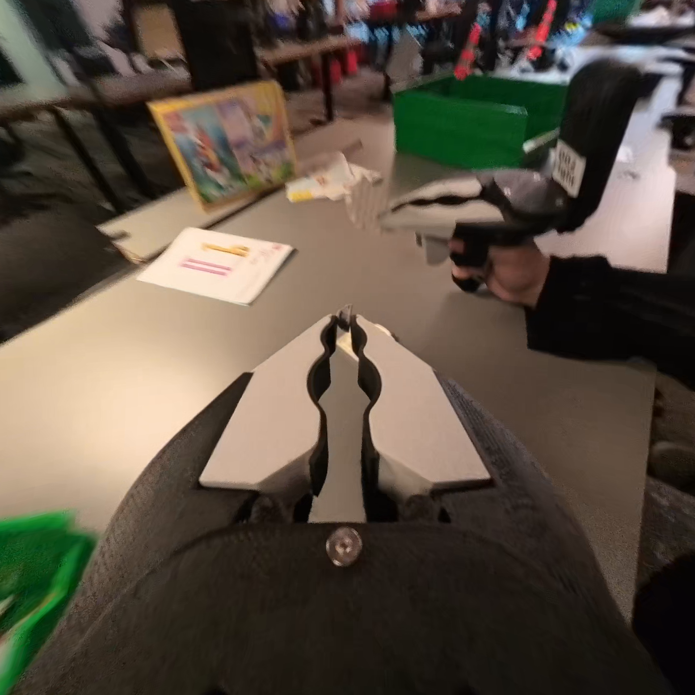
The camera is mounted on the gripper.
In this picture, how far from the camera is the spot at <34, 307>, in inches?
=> 16.0 in
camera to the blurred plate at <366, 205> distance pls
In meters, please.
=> 0.245 m
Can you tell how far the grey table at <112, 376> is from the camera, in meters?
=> 0.295 m
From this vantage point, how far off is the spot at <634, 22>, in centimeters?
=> 258.5 cm
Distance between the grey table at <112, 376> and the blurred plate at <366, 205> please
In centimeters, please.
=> 29.8 cm
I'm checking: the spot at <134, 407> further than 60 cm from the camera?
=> no
